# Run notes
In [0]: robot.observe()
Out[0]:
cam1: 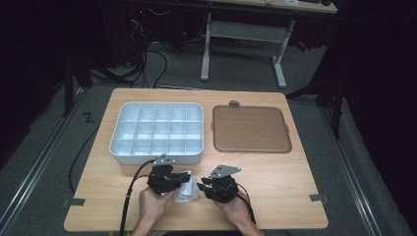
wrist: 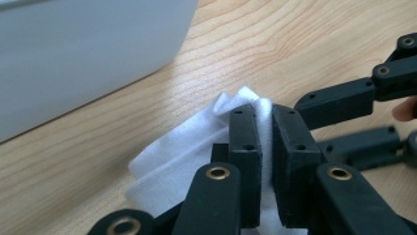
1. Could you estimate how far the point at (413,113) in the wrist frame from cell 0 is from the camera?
19.2 cm.
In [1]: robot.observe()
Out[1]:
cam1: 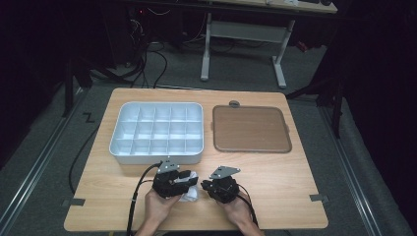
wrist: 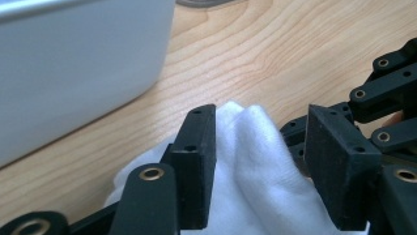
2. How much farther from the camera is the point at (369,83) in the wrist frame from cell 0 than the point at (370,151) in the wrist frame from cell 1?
10.3 cm.
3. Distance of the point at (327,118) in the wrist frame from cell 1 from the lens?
9.2 cm.
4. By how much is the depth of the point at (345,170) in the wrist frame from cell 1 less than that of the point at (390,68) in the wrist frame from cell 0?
9.2 cm.
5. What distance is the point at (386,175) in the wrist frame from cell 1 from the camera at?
6.6 cm.
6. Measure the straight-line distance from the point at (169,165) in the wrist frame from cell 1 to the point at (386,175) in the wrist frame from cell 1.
5.6 cm.
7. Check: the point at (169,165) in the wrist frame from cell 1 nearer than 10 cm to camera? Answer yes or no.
Yes.
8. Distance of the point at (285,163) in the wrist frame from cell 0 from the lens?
7.9 cm.
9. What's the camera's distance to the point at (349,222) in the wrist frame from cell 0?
5.2 cm.
